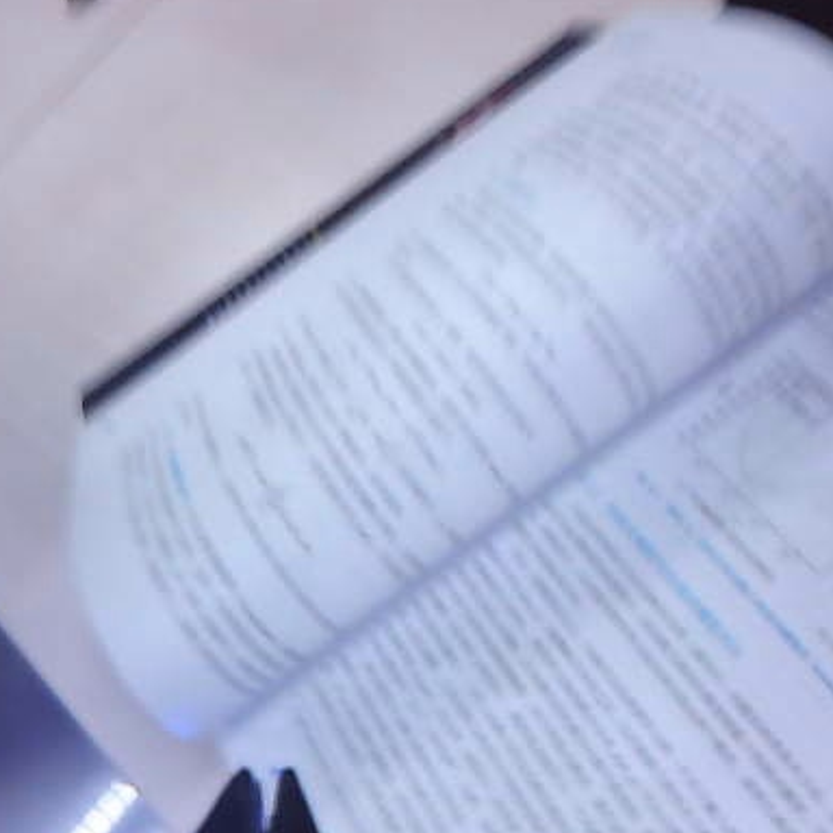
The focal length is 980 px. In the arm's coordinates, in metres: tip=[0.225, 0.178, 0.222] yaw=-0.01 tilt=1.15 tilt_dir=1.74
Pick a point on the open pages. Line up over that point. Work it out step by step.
Open pages: pixel (573, 534)
Where the gripper would land: below the picture
Offset right in the picture ≈ 0.002 m
Offset up in the picture ≈ 0.102 m
Picture right, in the arm's axes = (cos(yaw), sin(yaw)) = (cos(-0.01), sin(-0.01)) = (1.000, -0.010)
Picture up, in the arm's axes = (-sin(yaw), cos(yaw)) = (0.010, 1.000)
Move = offset right × picture right + offset up × picture up = 0.002 × (1.000, -0.010) + 0.102 × (0.010, 1.000) = (0.003, 0.102) m
Goal = tip + move = (0.225, 0.178) + (0.003, 0.102) = (0.228, 0.280) m
Distance to move = √(0.003² + 0.102²) = 0.102 m
Lined up before moving (within 0.02 m)? 0.102 ≥ 0.02, so no
